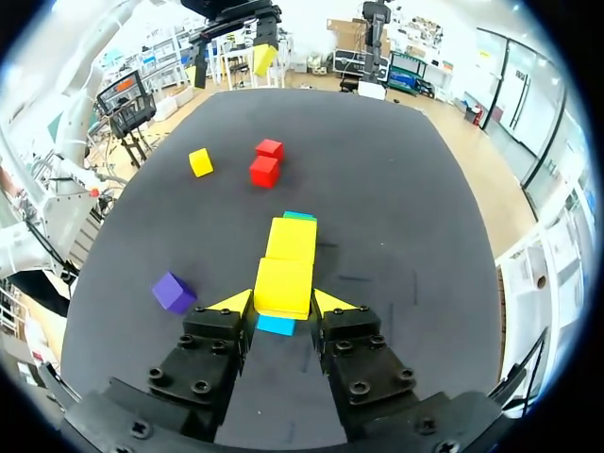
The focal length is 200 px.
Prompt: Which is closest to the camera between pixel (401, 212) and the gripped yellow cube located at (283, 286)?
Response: the gripped yellow cube located at (283, 286)

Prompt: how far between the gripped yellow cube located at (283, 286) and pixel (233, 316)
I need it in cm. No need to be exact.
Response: approximately 4 cm

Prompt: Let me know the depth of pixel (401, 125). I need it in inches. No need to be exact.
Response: approximately 15 in

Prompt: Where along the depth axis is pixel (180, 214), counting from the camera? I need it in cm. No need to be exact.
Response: approximately 25 cm

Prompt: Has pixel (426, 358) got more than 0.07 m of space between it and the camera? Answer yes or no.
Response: yes

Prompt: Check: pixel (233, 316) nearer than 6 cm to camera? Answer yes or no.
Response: no

